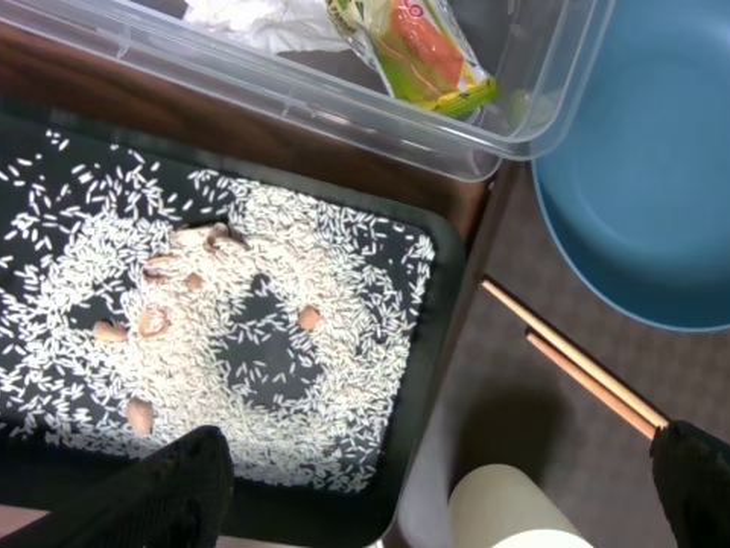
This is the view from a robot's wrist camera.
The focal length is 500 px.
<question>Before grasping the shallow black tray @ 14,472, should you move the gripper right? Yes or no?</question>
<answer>No</answer>
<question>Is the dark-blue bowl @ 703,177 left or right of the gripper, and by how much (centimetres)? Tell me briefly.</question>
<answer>Probably 17 cm right.</answer>
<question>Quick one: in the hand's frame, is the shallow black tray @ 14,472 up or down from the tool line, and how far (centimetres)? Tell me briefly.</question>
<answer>Just 13 cm down.</answer>
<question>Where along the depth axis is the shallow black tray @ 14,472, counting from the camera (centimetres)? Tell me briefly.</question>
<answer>Around 25 cm.</answer>
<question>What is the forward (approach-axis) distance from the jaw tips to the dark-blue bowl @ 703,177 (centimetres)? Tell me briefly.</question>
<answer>That'd be 24 cm.</answer>
